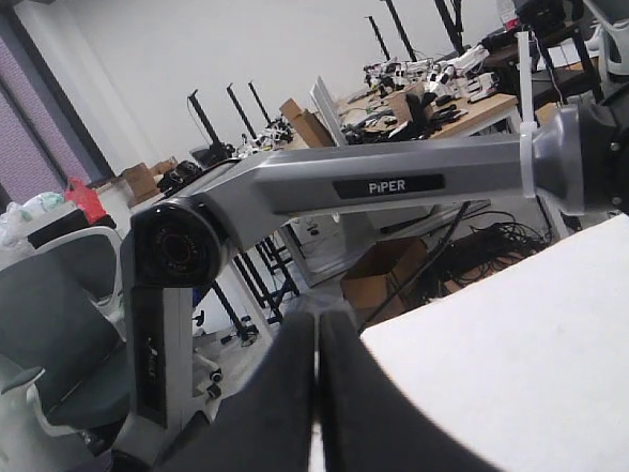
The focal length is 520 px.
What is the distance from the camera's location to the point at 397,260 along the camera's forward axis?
2.371 metres

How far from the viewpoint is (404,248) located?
2.382m

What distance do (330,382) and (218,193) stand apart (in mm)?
306

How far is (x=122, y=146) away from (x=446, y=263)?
3.463 m

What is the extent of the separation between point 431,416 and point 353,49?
163.69 inches

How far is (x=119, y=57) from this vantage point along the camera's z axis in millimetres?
4584

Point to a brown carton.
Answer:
(384,272)

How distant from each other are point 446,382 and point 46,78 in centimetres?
448.3

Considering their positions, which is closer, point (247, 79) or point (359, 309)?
point (359, 309)

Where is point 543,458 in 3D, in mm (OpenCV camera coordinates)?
(203, 196, 480)

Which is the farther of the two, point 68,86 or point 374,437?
point 68,86

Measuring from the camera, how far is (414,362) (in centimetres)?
69.7

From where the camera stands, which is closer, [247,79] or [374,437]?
[374,437]

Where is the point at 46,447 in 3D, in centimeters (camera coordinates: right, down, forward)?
(-113.0, 89.0, 228.9)

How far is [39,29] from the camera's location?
4230mm

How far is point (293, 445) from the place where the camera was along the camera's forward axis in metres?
0.069

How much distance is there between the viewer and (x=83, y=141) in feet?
13.989

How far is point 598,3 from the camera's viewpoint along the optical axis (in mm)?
2080

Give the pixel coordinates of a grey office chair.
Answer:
(47, 314)
